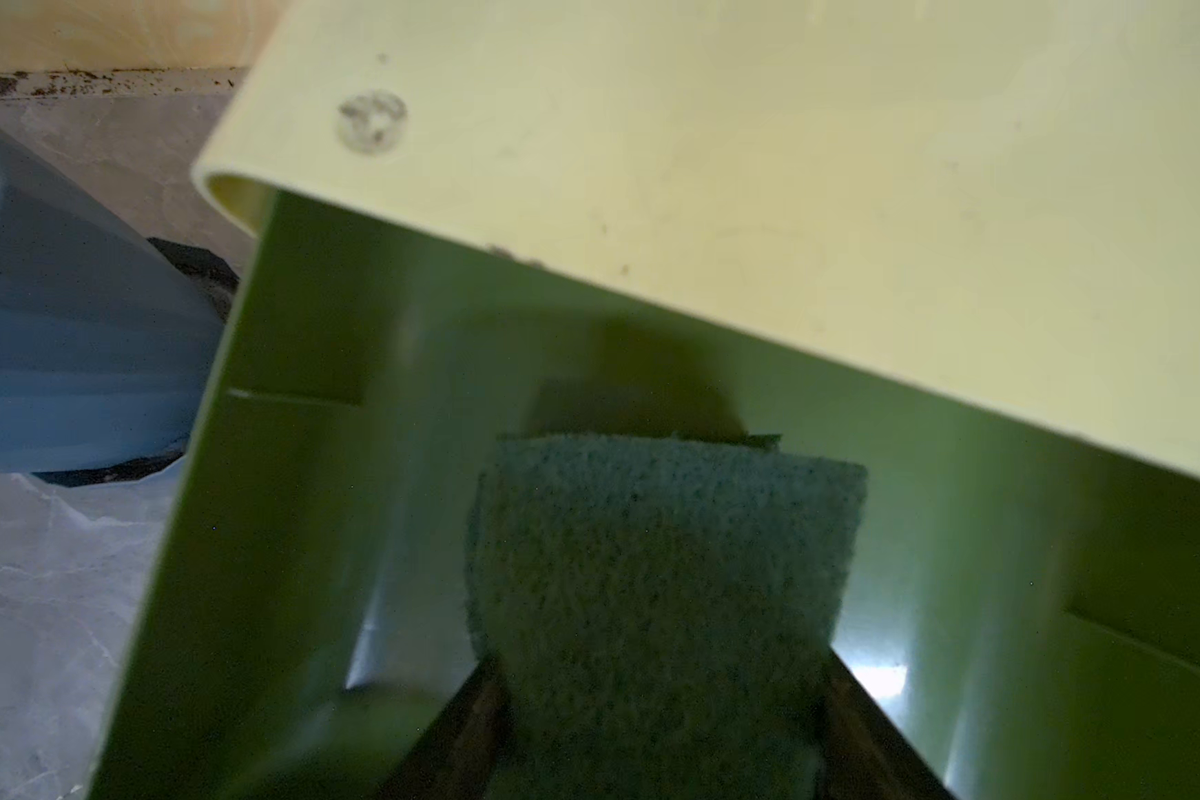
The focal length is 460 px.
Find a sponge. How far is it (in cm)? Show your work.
Pixel: (657, 558)
Endpoints: (472, 631), (831, 631)
Apparent size = 831 - 472 = 359 px
True size ≈ 6.0 cm
Depth = focal length * true size / apparent size = 460 * 6.0 / 359 = 7.7 cm
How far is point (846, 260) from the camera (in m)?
0.062
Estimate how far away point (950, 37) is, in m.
0.073
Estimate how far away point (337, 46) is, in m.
0.065
